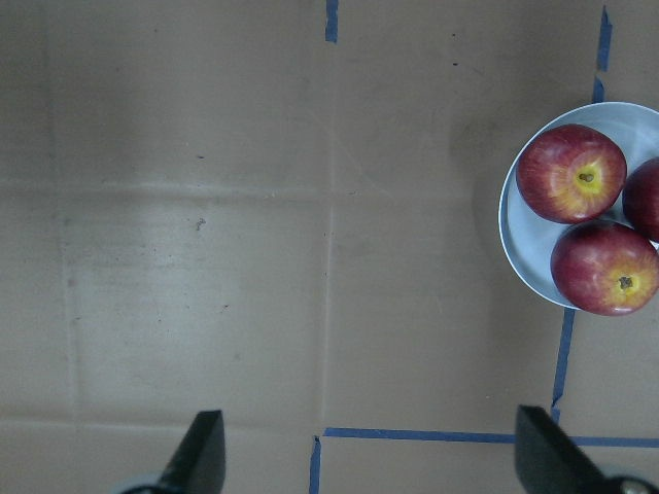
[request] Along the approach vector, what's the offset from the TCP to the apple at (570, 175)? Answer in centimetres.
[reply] About 21.0 cm.
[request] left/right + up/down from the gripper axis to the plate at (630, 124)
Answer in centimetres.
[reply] 24.8 cm to the right, 14.2 cm up.
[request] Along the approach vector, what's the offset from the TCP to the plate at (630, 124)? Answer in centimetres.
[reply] About 26.6 cm.
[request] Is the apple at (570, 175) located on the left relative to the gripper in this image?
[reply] No.
